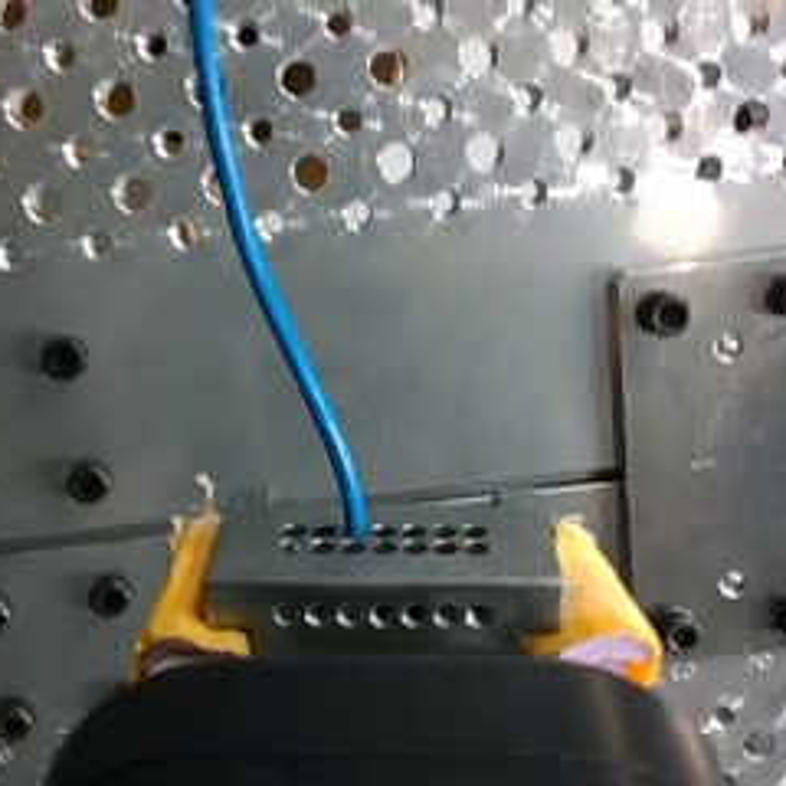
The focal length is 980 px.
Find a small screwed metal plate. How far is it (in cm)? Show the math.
Position in the image: (725, 443)
Edges: (718, 260), (718, 653)
Size in pixels = 653 - 260 = 393 px
Physical size ≈ 10.0 cm
Depth = focal length · physical size / size in pixels = 980 · 10.0 / 393 = 24.9 cm
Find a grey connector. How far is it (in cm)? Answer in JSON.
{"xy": [388, 574], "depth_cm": 10.9}
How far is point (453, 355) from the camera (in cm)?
23.5
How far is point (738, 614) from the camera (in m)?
0.251
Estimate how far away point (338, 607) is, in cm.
10.9
